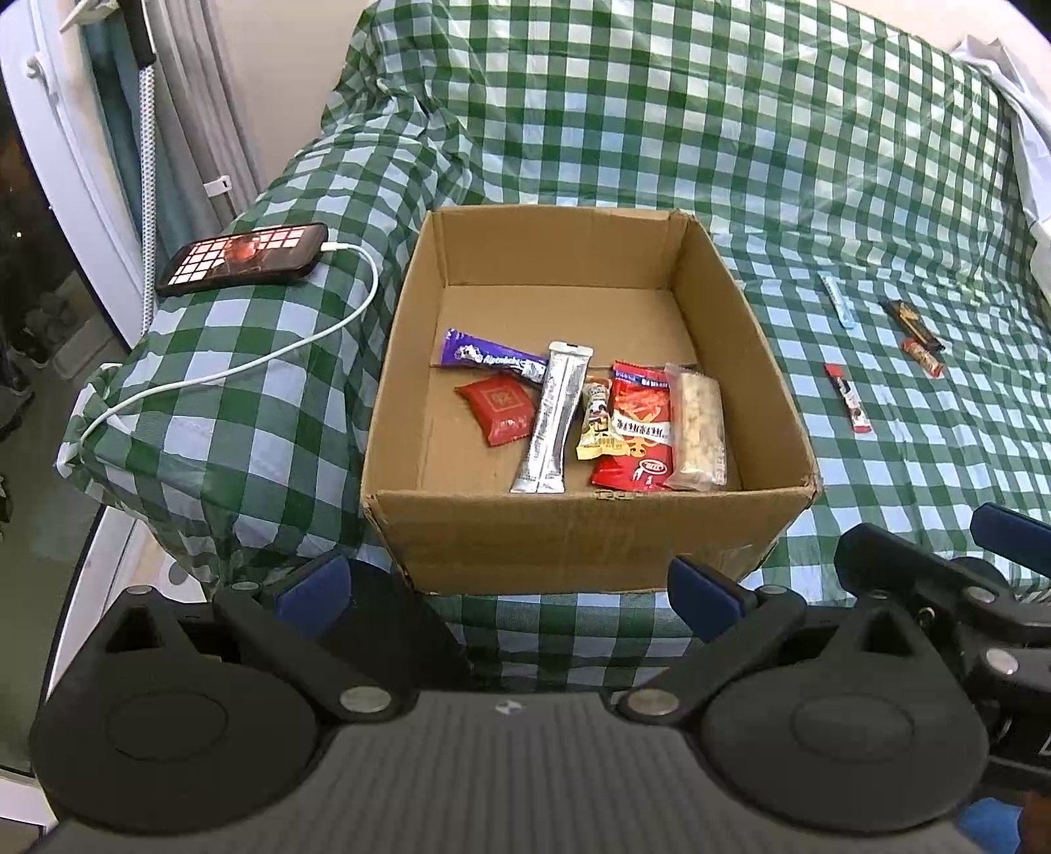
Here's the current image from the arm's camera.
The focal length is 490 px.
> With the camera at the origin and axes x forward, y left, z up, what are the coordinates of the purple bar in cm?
(41.9, 4.1, 7.6)
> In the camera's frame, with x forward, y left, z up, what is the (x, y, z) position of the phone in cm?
(34.7, 20.1, 15.0)
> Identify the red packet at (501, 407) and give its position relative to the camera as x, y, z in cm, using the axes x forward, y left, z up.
(40.8, 0.9, 2.6)
